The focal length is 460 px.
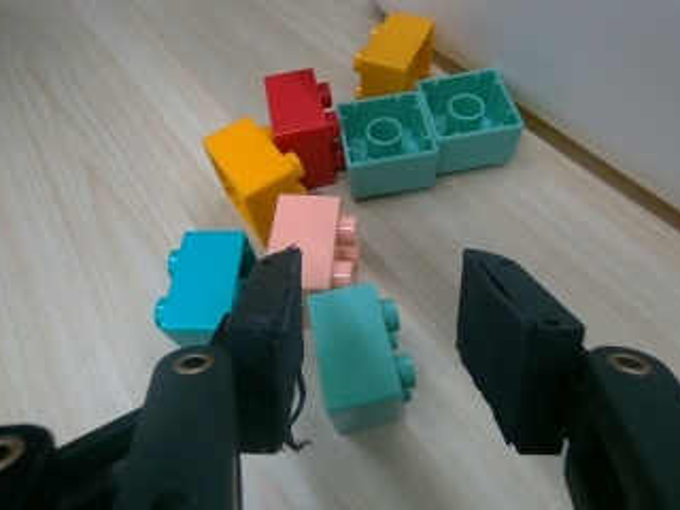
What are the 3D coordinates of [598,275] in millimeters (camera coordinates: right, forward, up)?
(87, 155, -7)

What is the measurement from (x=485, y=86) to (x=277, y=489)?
15.8 centimetres

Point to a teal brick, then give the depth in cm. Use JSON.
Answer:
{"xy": [360, 355], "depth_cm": 11.5}

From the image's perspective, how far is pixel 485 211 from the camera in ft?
0.559

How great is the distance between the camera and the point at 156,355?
0.153 m

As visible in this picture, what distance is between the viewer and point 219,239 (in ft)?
0.448

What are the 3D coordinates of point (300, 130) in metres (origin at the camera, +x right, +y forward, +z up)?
(-0.013, 0.156, 0.042)

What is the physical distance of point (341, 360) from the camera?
0.115 meters

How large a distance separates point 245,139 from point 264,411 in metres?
0.106

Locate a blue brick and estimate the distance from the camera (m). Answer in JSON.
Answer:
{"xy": [205, 279], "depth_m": 0.131}

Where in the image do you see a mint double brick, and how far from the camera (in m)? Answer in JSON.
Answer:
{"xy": [423, 134], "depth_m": 0.166}

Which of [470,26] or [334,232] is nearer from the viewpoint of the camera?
[334,232]

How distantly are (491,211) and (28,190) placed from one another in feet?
0.623

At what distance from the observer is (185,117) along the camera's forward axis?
0.685 ft

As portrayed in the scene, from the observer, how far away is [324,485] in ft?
0.424

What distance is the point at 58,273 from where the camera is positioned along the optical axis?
172mm

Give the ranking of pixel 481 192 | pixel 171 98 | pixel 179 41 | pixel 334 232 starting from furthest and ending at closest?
pixel 179 41
pixel 171 98
pixel 481 192
pixel 334 232

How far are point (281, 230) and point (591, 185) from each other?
4.69 inches

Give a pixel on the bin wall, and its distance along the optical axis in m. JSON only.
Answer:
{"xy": [636, 107], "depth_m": 0.142}

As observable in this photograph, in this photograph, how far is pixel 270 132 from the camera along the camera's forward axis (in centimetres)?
16.1

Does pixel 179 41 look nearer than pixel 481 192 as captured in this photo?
No
